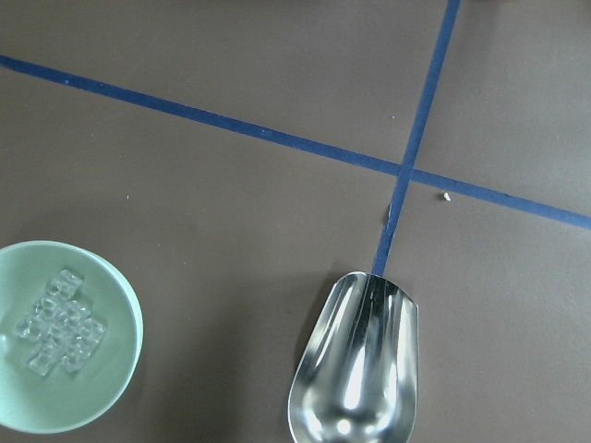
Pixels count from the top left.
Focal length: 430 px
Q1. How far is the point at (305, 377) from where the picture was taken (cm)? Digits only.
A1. 33.5

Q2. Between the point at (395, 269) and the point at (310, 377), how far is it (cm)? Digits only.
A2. 11.1

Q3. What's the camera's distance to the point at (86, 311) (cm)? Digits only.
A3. 34.7

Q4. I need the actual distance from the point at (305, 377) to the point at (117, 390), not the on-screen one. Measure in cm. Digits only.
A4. 13.9

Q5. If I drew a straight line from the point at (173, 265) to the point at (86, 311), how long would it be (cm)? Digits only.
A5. 7.8

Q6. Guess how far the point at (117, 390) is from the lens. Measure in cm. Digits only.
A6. 31.1

